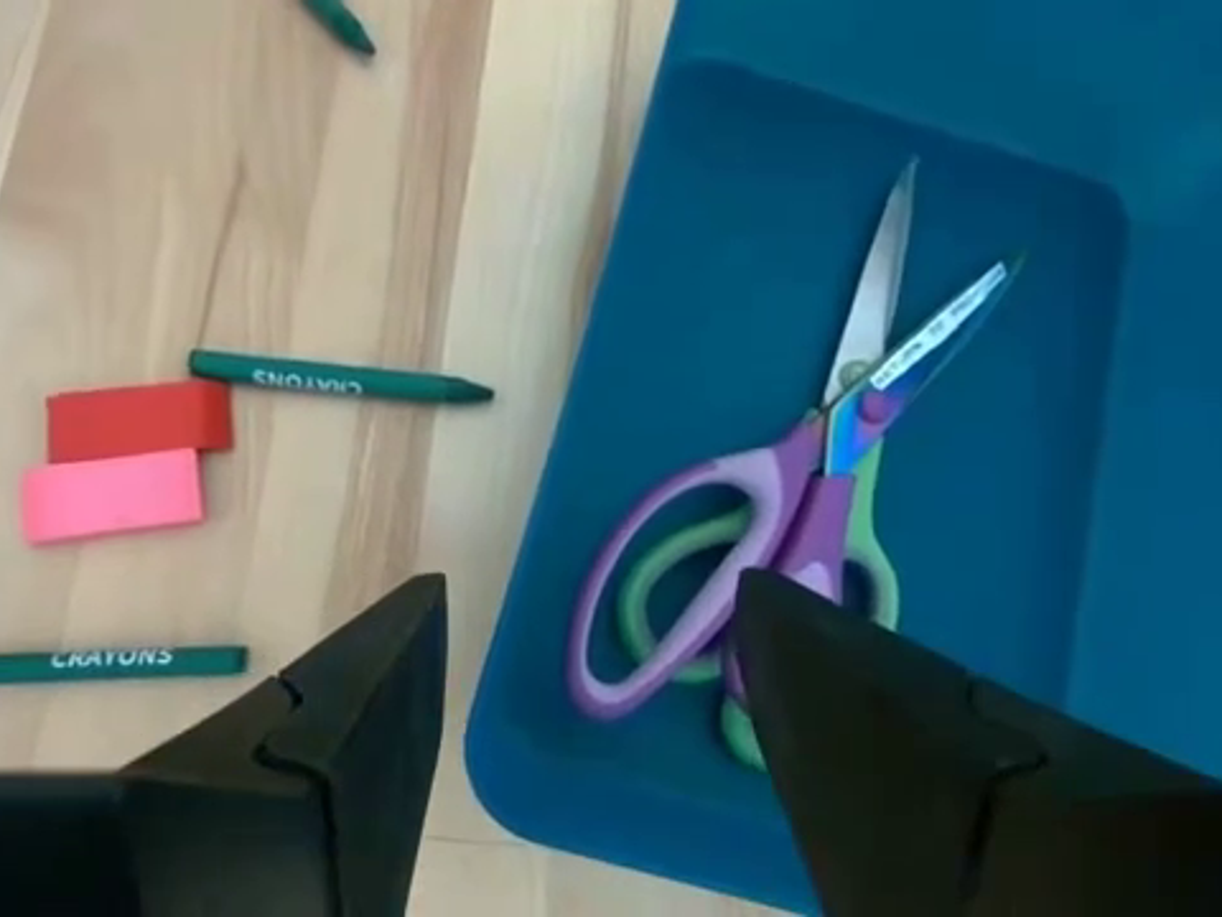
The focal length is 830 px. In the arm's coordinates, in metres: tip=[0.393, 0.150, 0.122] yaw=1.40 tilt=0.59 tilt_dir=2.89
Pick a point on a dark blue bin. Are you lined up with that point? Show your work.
Dark blue bin: pixel (1118, 383)
Spot straight below the gripper: (528, 632)
Offset right in the picture: about 0.190 m
Offset up in the picture: about 0.079 m
Picture right, in the arm's axes = (cos(yaw), sin(yaw)) = (cos(1.40), sin(1.40)) = (0.170, 0.985)
Picture up, in the arm's axes = (-sin(yaw), cos(yaw)) = (-0.985, 0.170)
Move = offset right * picture right + offset up * picture up = 0.190 * (0.170, 0.985) + 0.079 * (-0.985, 0.170) = (-0.046, 0.201) m
Goal = tip + move = (0.393, 0.150) + (-0.046, 0.201) = (0.347, 0.351) m
Length of the move = sqrt((-0.046)^2 + 0.201^2) = 0.206 m
Lined up (within 0.02 m)? 0.206 >= 0.02, so no
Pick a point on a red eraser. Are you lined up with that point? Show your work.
Red eraser: pixel (141, 419)
Spot straight below the gripper: (528, 632)
Offset right in the picture: about -0.109 m
Offset up in the picture: about 0.058 m
Picture right, in the arm's axes = (cos(yaw), sin(yaw)) = (cos(1.40), sin(1.40)) = (0.170, 0.985)
Picture up, in the arm's axes = (-sin(yaw), cos(yaw)) = (-0.985, 0.170)
Move = offset right * picture right + offset up * picture up = -0.109 * (0.170, 0.985) + 0.058 * (-0.985, 0.170) = (-0.076, -0.098) m
Goal = tip + move = (0.393, 0.150) + (-0.076, -0.098) = (0.317, 0.052) m
Length of the move = sqrt((-0.076)^2 + (-0.098)^2) = 0.124 m
Lined up (within 0.02 m)? 0.124 >= 0.02, so no
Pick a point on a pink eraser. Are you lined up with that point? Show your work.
Pink eraser: pixel (113, 497)
Spot straight below the gripper: (528, 632)
Offset right in the picture: about -0.115 m
Offset up in the picture: about 0.036 m
Picture right, in the arm's axes = (cos(yaw), sin(yaw)) = (cos(1.40), sin(1.40)) = (0.170, 0.985)
Picture up, in the arm's axes = (-sin(yaw), cos(yaw)) = (-0.985, 0.170)
Move = offset right * picture right + offset up * picture up = -0.115 * (0.170, 0.985) + 0.036 * (-0.985, 0.170) = (-0.055, -0.107) m
Goal = tip + move = (0.393, 0.150) + (-0.055, -0.107) = (0.338, 0.043) m
Length of the move = sqrt((-0.055)^2 + (-0.107)^2) = 0.120 m
Lined up (within 0.02 m)? 0.120 >= 0.02, so no
